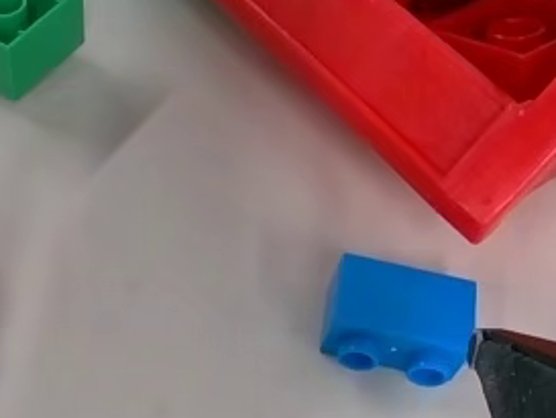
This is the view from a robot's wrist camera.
The estimated depth of point column 163, row 5 from the camera is 28.3 cm.
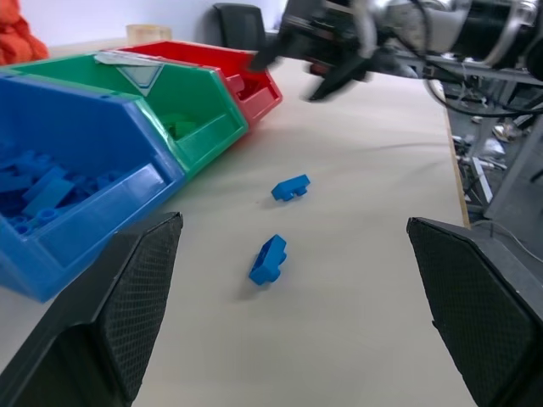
The estimated depth of point column 246, row 316 from the camera is 19.1 cm.
